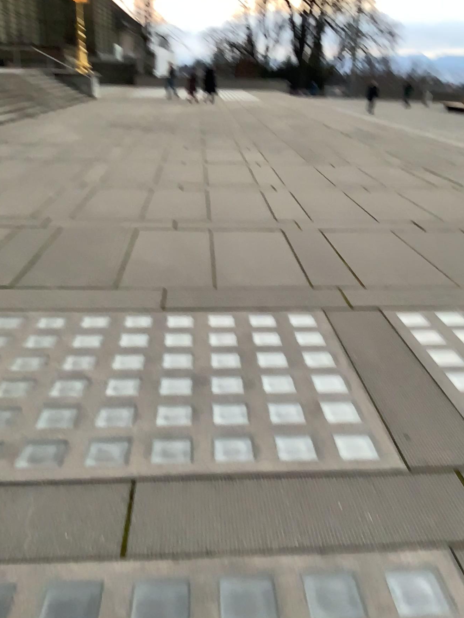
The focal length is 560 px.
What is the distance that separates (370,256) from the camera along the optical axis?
189 inches

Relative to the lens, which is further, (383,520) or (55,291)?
(55,291)

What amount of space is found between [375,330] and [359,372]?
59 centimetres

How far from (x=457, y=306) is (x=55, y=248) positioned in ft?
10.6

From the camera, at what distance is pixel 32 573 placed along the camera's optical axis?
1.79 m

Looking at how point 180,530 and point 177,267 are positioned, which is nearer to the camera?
point 180,530

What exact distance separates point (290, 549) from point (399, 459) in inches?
27.1

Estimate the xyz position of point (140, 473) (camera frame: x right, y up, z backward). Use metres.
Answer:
(-0.36, -0.64, -2.22)

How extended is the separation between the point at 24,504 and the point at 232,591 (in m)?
0.85

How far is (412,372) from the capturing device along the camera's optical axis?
9.97 ft

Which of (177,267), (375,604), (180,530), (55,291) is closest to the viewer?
(375,604)

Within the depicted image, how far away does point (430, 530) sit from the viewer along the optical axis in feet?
6.54

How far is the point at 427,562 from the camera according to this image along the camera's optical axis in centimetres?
188

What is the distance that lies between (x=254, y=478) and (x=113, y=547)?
58cm

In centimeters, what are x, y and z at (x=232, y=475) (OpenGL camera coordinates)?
(0, -65, -221)

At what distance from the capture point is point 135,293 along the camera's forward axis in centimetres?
397

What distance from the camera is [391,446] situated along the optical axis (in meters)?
2.42

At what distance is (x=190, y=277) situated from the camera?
430 centimetres

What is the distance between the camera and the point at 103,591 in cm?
174

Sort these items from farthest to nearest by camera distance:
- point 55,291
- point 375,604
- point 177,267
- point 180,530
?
point 177,267 → point 55,291 → point 180,530 → point 375,604

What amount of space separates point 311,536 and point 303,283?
2.52 metres

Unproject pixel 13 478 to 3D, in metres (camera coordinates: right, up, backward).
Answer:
(-0.85, -0.66, -2.20)

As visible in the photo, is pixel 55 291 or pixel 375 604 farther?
pixel 55 291
